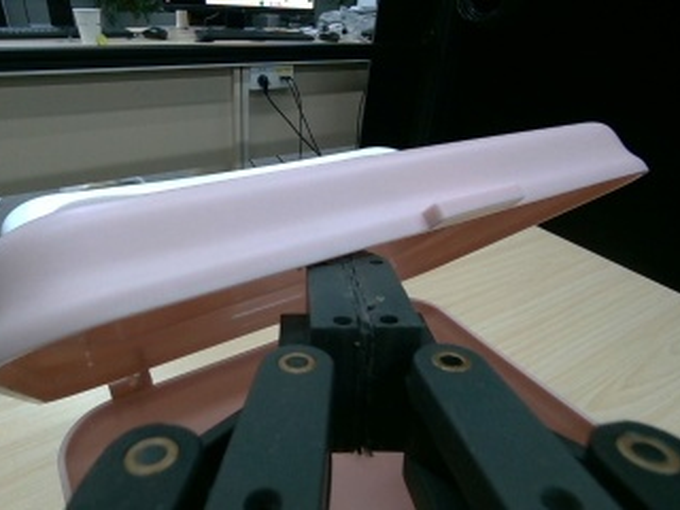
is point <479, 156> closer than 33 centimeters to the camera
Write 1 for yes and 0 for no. 1
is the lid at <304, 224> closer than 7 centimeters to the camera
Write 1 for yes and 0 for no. 0
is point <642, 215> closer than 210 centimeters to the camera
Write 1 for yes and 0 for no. 1
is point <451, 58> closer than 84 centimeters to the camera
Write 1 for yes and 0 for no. 0
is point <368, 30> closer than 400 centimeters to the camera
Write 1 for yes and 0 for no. 1
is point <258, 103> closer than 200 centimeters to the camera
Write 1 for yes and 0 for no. 1
